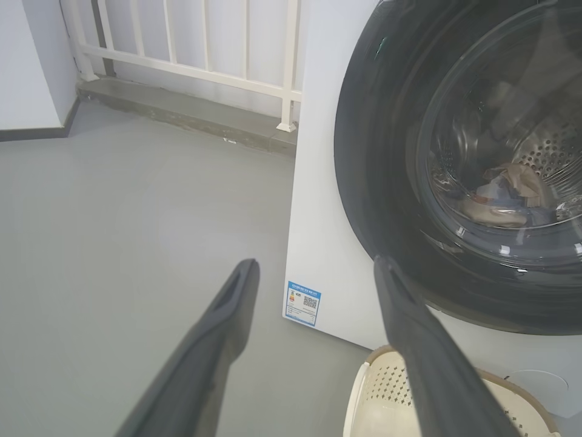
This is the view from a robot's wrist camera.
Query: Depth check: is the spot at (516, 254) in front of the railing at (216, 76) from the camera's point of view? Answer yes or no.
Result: Yes.
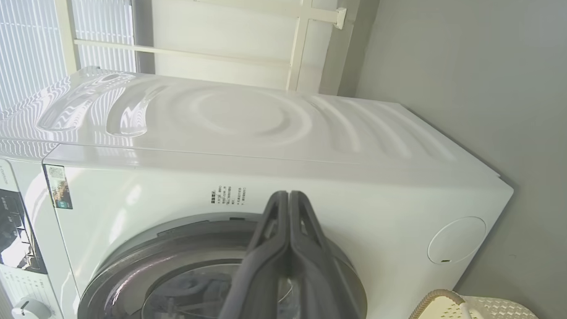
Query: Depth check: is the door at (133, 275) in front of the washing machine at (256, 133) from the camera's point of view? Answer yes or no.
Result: Yes.
